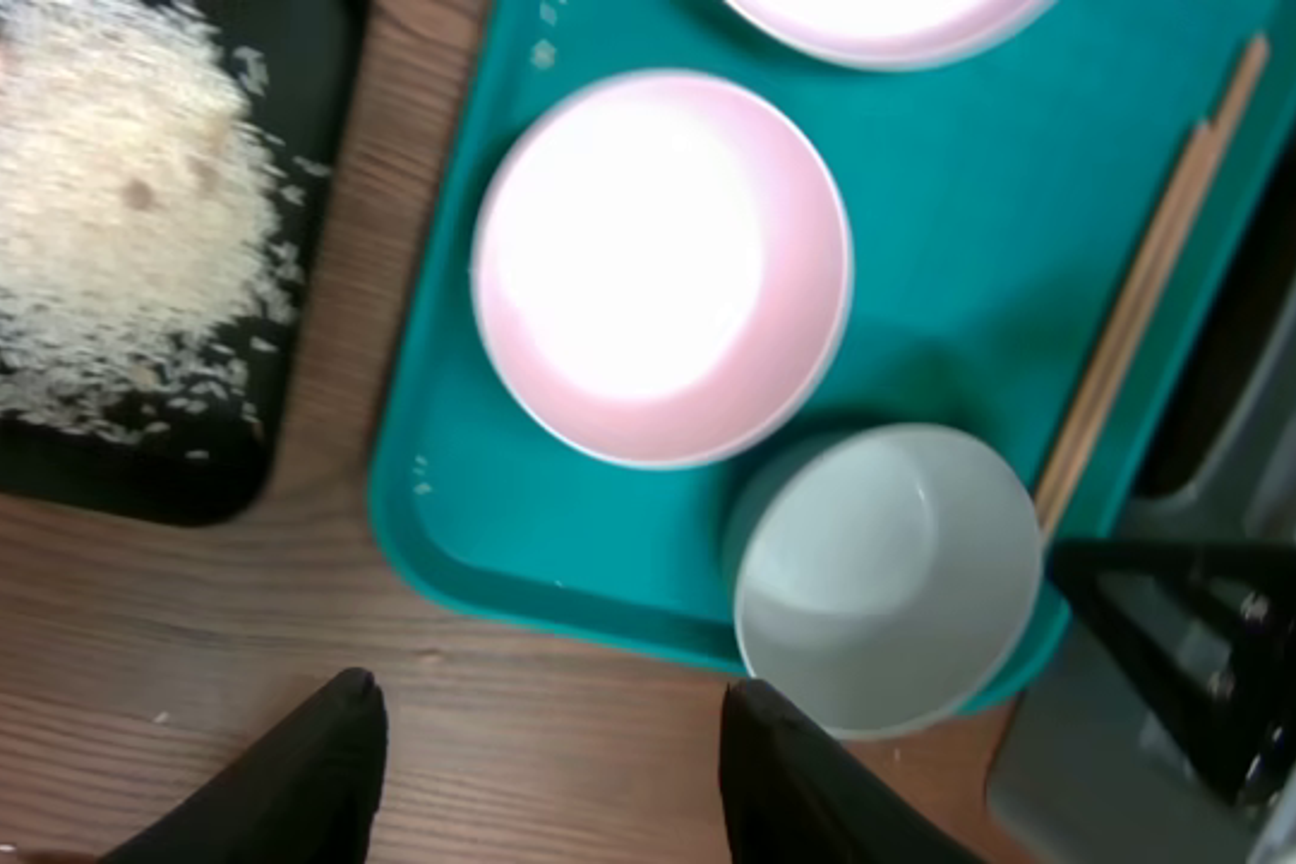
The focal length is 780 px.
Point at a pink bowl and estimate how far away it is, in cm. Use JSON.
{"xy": [663, 265], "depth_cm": 27.7}
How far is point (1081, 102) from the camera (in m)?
0.30
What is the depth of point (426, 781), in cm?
32.6
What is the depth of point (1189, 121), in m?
0.31
